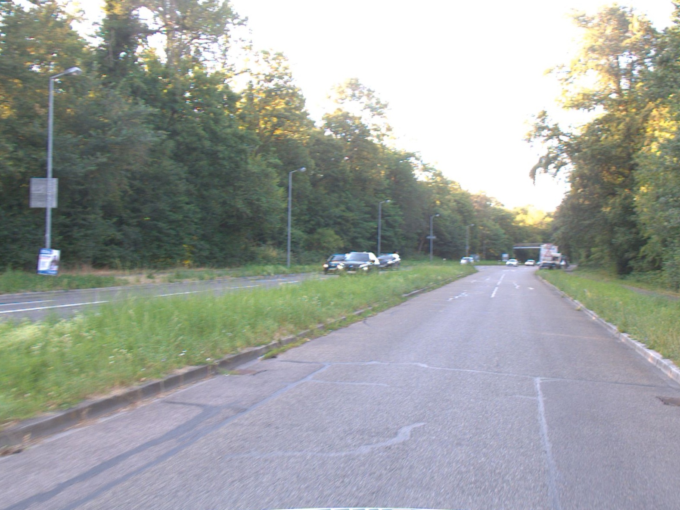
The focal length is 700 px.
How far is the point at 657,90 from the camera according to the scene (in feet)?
78.2

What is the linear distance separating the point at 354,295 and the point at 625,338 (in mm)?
7832

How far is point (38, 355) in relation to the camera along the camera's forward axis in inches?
284

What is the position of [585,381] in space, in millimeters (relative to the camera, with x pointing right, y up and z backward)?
(3237, -1587, -9203)

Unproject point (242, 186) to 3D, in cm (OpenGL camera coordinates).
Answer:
(-673, 448, -4792)

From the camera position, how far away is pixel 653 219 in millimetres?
31272

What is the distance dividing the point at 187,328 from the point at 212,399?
251 cm

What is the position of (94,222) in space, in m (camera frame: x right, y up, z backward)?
(-12.07, 1.54, -34.00)

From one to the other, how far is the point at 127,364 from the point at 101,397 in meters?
0.80

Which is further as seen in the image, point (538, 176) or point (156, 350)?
point (538, 176)

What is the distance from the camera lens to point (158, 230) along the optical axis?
40.0 metres

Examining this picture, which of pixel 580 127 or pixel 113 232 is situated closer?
pixel 113 232

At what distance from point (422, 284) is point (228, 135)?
20.4 m

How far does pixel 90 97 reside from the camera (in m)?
28.9

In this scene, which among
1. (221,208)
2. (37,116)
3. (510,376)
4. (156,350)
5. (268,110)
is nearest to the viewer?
(156,350)

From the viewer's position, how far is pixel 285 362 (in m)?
10.1

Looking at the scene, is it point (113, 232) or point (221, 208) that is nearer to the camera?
point (113, 232)

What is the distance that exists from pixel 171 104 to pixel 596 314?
31.5 meters

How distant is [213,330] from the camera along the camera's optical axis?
10.4 metres

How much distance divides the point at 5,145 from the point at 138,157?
869cm

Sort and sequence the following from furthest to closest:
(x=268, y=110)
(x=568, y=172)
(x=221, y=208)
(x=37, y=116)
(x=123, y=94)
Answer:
(x=268, y=110)
(x=568, y=172)
(x=221, y=208)
(x=123, y=94)
(x=37, y=116)

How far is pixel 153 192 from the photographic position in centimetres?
3844

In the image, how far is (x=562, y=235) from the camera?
55.0 m
